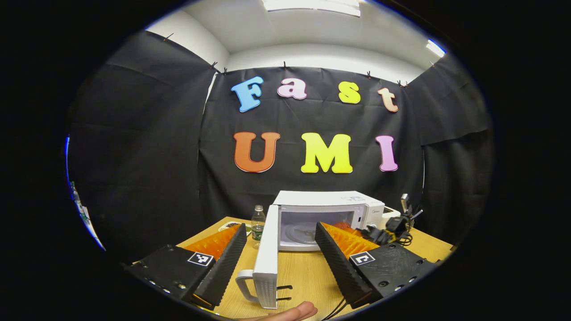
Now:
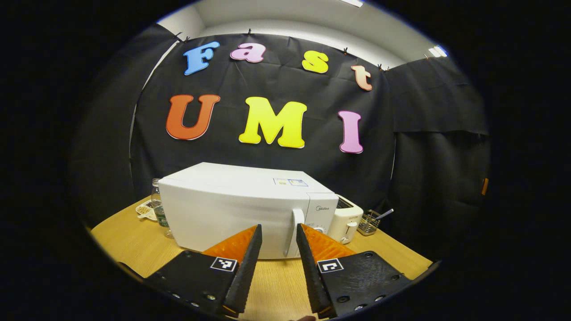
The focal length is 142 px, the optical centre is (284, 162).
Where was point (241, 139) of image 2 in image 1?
[302, 170]
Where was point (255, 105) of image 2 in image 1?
[310, 140]
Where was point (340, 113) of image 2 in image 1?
[377, 138]
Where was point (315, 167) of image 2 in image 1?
[363, 187]
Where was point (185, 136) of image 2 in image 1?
[254, 169]
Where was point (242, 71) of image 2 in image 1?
[292, 109]
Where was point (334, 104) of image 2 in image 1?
[371, 130]
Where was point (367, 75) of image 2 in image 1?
[392, 96]
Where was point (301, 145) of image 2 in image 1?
[350, 170]
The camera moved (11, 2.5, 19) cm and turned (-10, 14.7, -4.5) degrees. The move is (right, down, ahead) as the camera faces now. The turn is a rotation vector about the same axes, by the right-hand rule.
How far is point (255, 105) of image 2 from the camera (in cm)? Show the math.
Same point in image 1: (310, 140)
Lens distortion: too large to triangulate
Estimated depth ≈ 68.0 cm
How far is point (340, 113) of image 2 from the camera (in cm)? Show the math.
Same point in image 1: (377, 138)
Lens distortion: too large to triangulate
Estimated depth ≈ 73.7 cm
